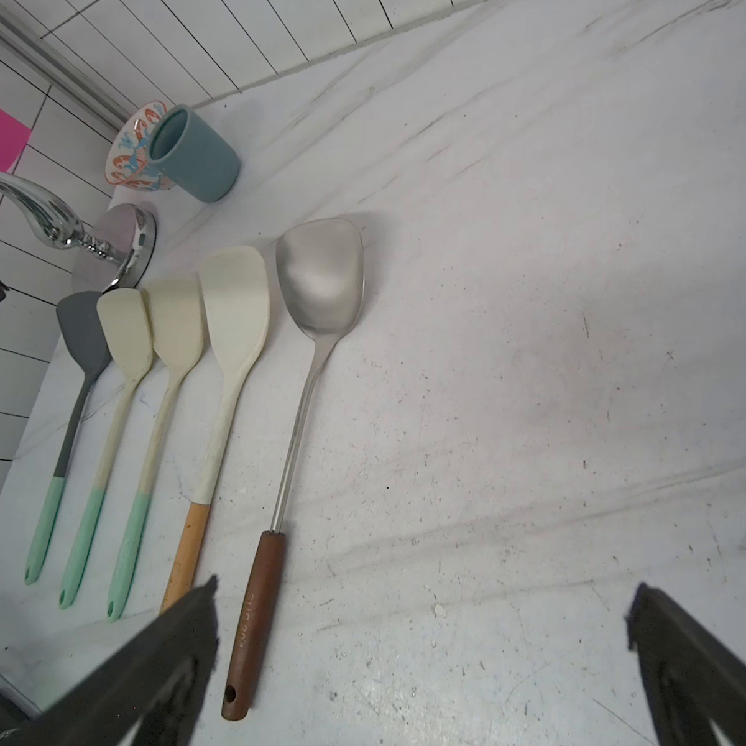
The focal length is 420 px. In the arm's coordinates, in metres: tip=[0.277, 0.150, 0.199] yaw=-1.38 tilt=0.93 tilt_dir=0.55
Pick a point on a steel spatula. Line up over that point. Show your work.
Steel spatula: pixel (320, 277)
Spot straight below the gripper: (555, 577)
Gap right in the picture ≈ -0.171 m
Gap up in the picture ≈ 0.220 m
Picture right, in the arm's axes = (cos(yaw), sin(yaw)) = (cos(-1.38), sin(-1.38)) = (0.190, -0.982)
Picture up, in the arm's axes = (-sin(yaw), cos(yaw)) = (0.982, 0.190)
Move = gap right × picture right + gap up × picture up = -0.171 × (0.190, -0.982) + 0.220 × (0.982, 0.190) = (0.184, 0.210) m
Goal = tip + move = (0.277, 0.150) + (0.184, 0.210) = (0.461, 0.360) m
Length of the move = √(0.184² + 0.210²) = 0.279 m
Lined up before the move (within 0.02 m)? 0.279 ≥ 0.02, so no
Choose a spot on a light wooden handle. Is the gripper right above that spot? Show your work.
Light wooden handle: pixel (236, 311)
Spot straight below the gripper: (555, 577)
Gap right in the picture ≈ -0.272 m
Gap up in the picture ≈ 0.214 m
Picture right, in the arm's axes = (cos(yaw), sin(yaw)) = (cos(-1.38), sin(-1.38)) = (0.190, -0.982)
Picture up, in the arm's axes = (-sin(yaw), cos(yaw)) = (0.982, 0.190)
Move = gap right × picture right + gap up × picture up = -0.272 × (0.190, -0.982) + 0.214 × (0.982, 0.190) = (0.158, 0.308) m
Goal = tip + move = (0.277, 0.150) + (0.158, 0.308) = (0.435, 0.458) m
Length of the move = √(0.158² + 0.308²) = 0.346 m
Lined up (within 0.02 m)? 0.346 ≥ 0.02, so no
